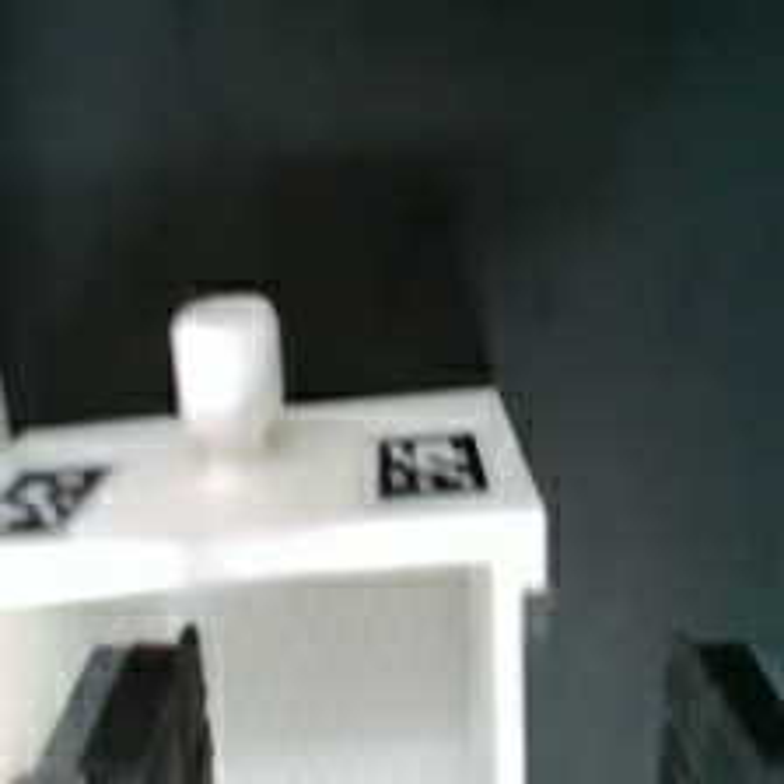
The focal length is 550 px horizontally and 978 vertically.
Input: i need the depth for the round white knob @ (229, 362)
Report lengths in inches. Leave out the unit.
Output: 3.9
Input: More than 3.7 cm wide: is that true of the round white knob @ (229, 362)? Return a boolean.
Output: false
